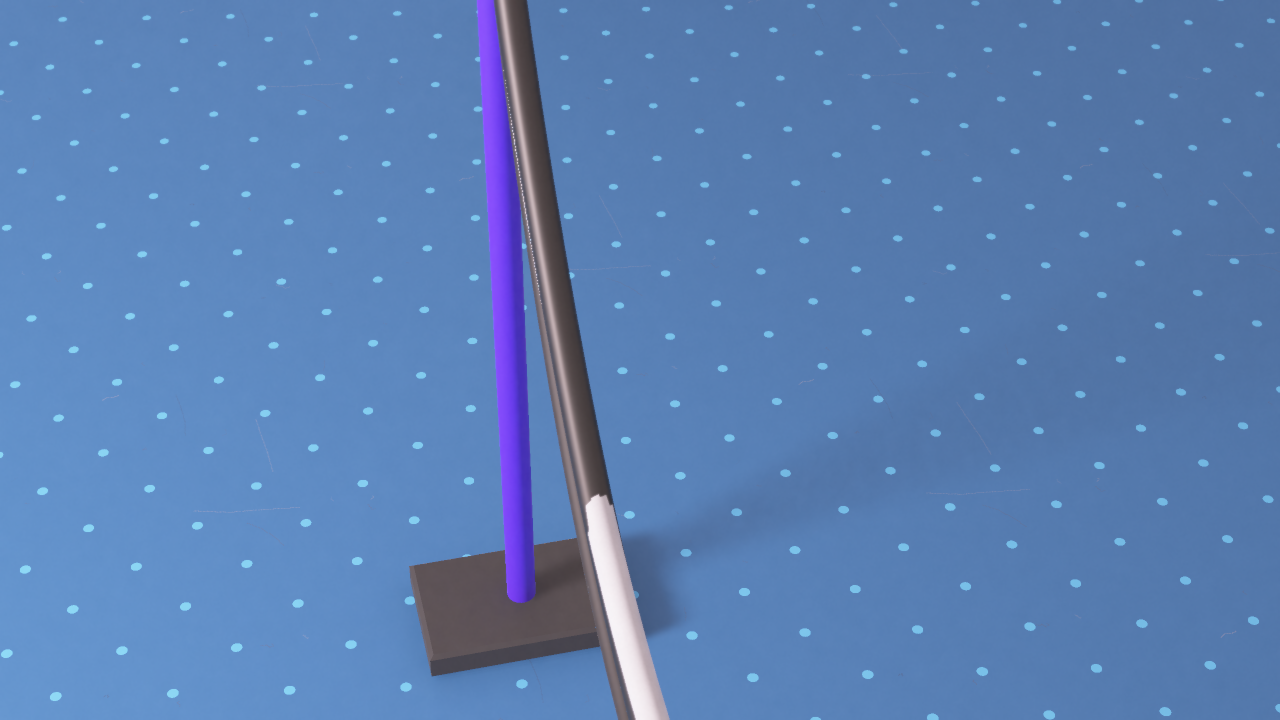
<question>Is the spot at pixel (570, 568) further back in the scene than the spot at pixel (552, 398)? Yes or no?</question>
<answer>Yes</answer>
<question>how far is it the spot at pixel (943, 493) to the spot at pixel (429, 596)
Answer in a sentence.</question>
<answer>A straight line from the spot at pixel (943, 493) to the spot at pixel (429, 596) would be 10.6 inches long.</answer>
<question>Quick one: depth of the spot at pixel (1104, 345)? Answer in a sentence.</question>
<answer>Looking through the camera, the spot at pixel (1104, 345) is about 49.2 inches away.</answer>
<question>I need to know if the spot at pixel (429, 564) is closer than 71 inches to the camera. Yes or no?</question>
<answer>Yes</answer>
